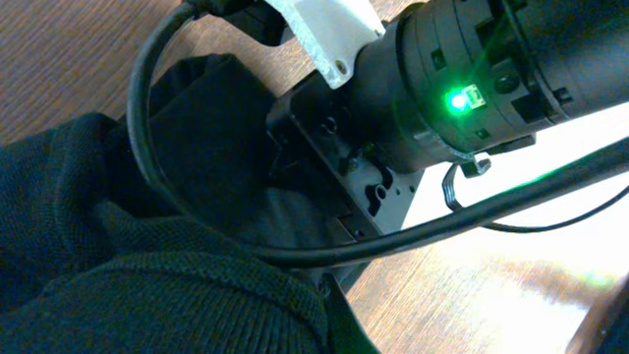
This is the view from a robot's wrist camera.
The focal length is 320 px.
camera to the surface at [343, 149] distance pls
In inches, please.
4.6 in
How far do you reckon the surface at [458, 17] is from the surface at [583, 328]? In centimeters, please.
40.2 cm
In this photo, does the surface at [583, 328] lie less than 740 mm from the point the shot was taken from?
yes
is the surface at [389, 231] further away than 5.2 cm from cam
yes
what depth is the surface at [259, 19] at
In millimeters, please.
122 mm
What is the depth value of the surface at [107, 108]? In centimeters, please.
19.4 cm
